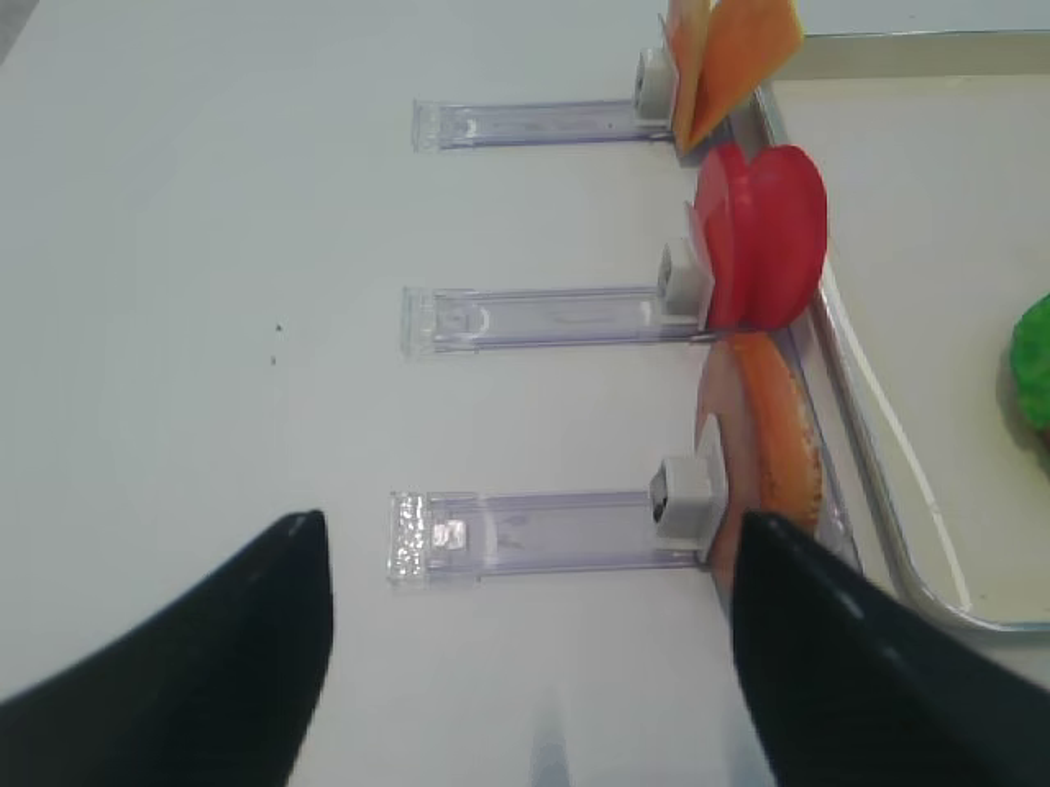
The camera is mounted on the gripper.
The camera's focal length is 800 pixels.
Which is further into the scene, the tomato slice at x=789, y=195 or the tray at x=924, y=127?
tray
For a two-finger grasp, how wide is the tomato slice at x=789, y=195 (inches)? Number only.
1.1
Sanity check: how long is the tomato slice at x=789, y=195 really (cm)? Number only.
7.7
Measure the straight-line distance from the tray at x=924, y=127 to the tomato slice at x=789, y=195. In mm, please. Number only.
196
